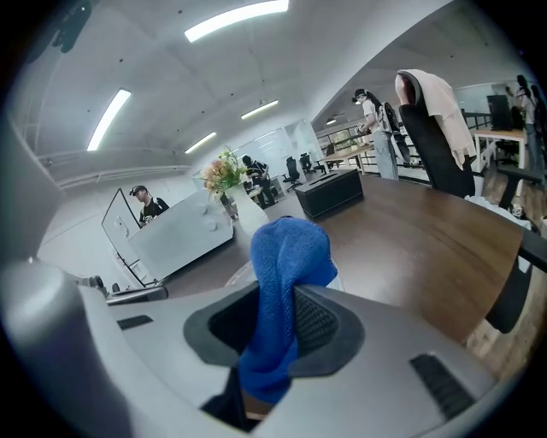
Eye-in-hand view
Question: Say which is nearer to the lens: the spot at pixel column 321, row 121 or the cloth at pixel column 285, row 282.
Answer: the cloth at pixel column 285, row 282

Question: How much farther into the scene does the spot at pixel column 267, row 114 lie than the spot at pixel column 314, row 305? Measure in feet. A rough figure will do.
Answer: 14 feet

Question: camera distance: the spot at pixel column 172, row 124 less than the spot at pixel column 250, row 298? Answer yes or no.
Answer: no

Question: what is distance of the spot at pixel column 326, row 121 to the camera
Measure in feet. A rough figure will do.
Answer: 14 feet

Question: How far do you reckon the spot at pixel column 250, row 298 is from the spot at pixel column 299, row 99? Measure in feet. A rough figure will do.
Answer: 20 feet

